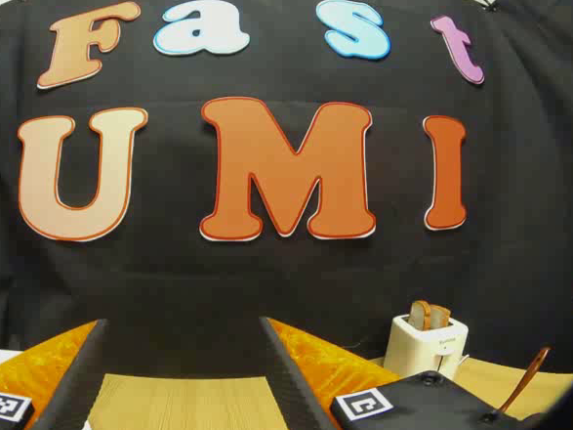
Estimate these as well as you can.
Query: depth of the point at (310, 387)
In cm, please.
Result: 10.0
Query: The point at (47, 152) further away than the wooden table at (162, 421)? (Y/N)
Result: Y
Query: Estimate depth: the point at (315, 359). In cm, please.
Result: 12.3
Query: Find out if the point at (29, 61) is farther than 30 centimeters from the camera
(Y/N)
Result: Y
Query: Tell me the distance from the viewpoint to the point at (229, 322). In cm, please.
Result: 62.5
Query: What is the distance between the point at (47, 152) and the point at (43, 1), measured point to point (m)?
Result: 0.742
